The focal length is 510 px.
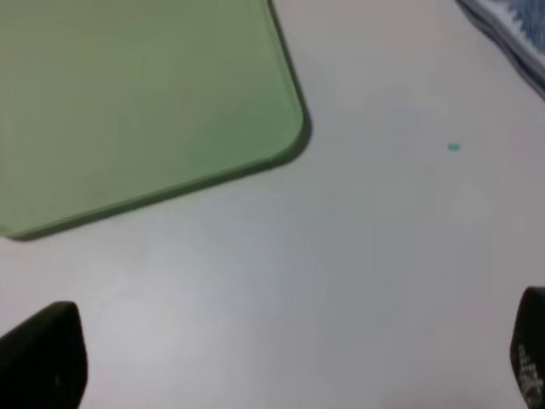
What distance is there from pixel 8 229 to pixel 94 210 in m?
0.07

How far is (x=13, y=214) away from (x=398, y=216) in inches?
11.29

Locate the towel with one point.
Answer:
(512, 22)

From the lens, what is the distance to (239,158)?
385 mm

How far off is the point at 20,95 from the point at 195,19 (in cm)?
15.7

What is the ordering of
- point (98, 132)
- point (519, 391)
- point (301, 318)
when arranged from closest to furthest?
1. point (519, 391)
2. point (301, 318)
3. point (98, 132)

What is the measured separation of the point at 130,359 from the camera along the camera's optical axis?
0.12m

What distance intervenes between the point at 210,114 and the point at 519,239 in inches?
9.40

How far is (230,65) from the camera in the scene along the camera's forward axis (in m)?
0.41

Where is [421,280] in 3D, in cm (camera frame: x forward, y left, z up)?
(34.9, -9.6, -4.9)

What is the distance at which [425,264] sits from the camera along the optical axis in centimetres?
35.2

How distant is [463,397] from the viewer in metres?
0.32

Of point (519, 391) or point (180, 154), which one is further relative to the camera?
point (180, 154)

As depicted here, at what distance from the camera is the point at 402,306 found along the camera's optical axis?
34.5 cm

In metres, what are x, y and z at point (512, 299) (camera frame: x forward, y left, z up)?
(0.340, -0.153, -0.060)

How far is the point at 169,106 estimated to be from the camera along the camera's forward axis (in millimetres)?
405

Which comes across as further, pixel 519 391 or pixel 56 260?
pixel 56 260

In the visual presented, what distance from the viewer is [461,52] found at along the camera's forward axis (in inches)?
15.81

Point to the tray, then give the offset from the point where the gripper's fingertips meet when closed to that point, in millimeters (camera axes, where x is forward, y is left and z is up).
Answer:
(135, 93), offset (288, 116, 120)
